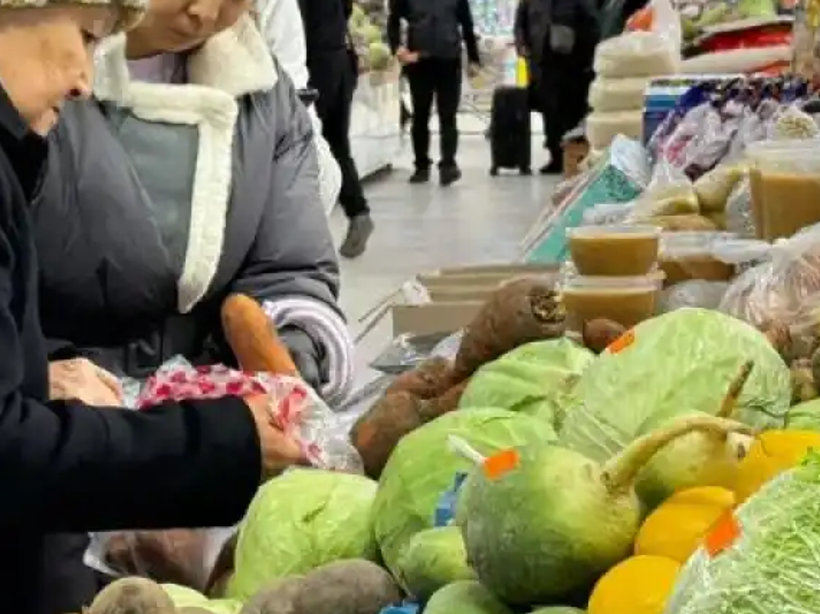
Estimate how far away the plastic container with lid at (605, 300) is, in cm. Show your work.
Edge pixels: (560, 294), (661, 290)
True span ≈ 15.6 cm
Span in the image = sqrt((661 - 560)^2 + (294 - 290)^2) = 101 px
Focal length ≈ 2190 px
Depth = focal length * true span / span in the image = 2190 * 15.6 / 101 = 338.3 cm
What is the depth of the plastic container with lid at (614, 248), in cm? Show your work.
Edge pixels: (568, 250), (659, 250)
True span ≈ 15.4 cm
Span in the image = 659 - 568 = 91 px
Depth = focal length * true span / span in the image = 2190 * 15.4 / 91 = 370.6 cm
